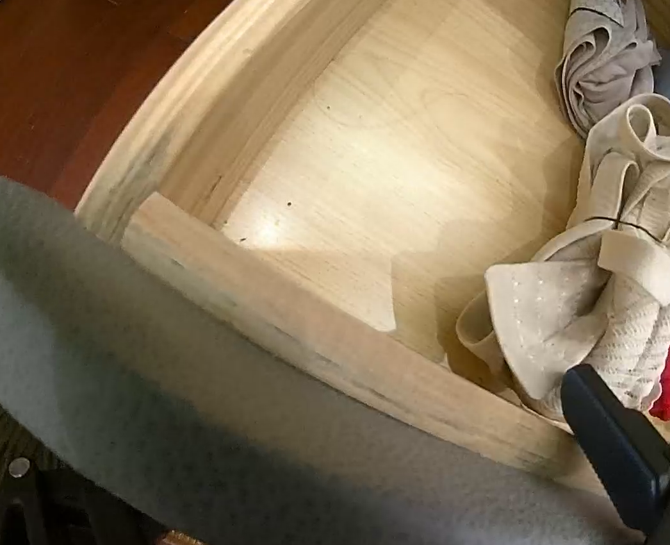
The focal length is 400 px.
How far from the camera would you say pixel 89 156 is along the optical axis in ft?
1.538

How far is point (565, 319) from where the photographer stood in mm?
113

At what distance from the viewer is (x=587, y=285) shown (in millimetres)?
113

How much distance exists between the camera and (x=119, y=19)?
0.460 metres

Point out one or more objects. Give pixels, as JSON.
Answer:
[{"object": "drawer", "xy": [211, 401]}]

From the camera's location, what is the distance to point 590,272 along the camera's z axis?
11.3 cm

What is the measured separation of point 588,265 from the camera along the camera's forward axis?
113mm
